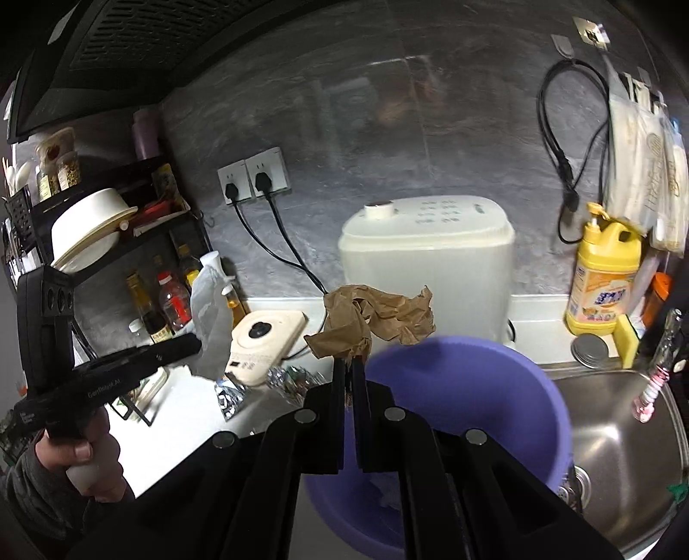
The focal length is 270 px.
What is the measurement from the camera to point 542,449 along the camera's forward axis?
12.7cm

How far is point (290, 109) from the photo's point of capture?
1.299 ft

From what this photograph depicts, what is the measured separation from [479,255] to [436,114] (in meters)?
0.28

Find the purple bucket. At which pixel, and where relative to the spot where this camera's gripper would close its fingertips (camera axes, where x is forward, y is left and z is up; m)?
[457, 388], offset (0.108, -0.111, -0.057)

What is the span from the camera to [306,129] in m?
0.41

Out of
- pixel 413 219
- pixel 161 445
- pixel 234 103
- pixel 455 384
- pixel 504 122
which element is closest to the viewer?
pixel 455 384

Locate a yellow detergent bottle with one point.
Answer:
[603, 276]

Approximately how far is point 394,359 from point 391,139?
0.35 metres

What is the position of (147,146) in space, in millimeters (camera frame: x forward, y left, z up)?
(440, 487, 365)

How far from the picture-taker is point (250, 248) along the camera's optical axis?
0.59 meters

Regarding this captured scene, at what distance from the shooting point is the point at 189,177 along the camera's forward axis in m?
0.54

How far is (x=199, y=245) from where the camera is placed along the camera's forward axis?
0.61 meters

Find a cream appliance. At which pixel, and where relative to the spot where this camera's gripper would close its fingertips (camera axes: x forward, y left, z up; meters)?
[426, 263], offset (0.106, -0.074, 0.065)

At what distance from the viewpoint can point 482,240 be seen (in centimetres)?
21.6

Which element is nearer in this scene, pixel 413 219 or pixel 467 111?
pixel 413 219

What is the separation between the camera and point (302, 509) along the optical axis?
24.6cm

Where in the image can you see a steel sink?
(625, 452)

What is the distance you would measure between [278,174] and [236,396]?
411 millimetres

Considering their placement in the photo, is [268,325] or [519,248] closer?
[519,248]

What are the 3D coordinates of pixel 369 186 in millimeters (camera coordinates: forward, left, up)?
(439, -42, 190)

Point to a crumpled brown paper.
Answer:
[375, 317]
